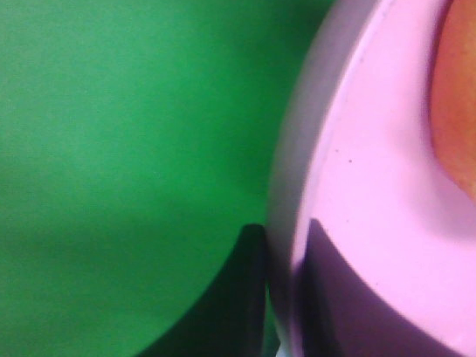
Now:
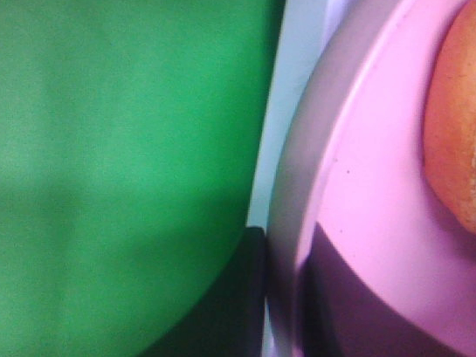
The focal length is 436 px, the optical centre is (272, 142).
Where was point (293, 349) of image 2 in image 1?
on the gripper
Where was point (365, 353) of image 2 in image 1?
on the gripper
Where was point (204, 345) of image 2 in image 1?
on the gripper
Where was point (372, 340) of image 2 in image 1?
on the gripper
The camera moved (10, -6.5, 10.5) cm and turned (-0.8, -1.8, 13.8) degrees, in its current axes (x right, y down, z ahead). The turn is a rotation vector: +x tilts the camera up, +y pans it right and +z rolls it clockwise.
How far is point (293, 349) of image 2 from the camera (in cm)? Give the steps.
In image 1: it moves with the camera, so can't triangulate
Depth ≈ 9.9 cm
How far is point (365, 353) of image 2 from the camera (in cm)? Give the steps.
In image 1: it moves with the camera, so can't triangulate
Depth ≈ 6.4 cm
